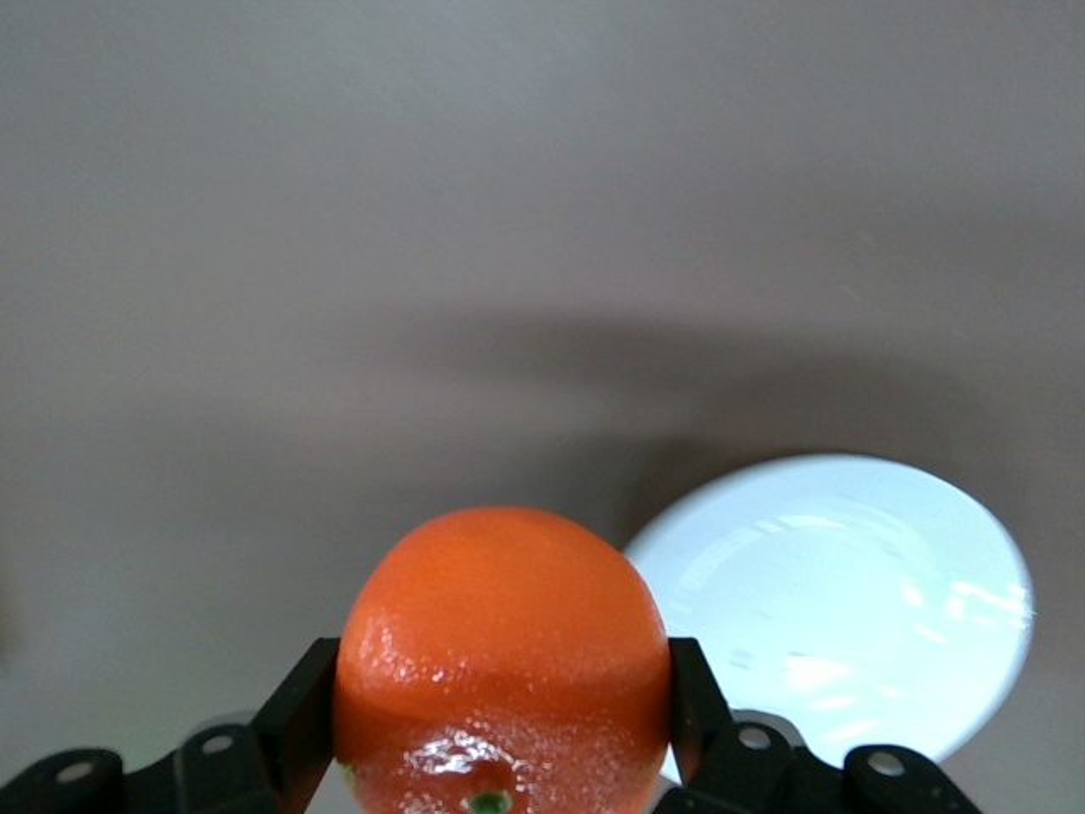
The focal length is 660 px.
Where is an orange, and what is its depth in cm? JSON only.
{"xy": [502, 670], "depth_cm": 12.1}
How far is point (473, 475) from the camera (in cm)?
34.6
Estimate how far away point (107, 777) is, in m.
0.102
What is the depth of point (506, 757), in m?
0.118
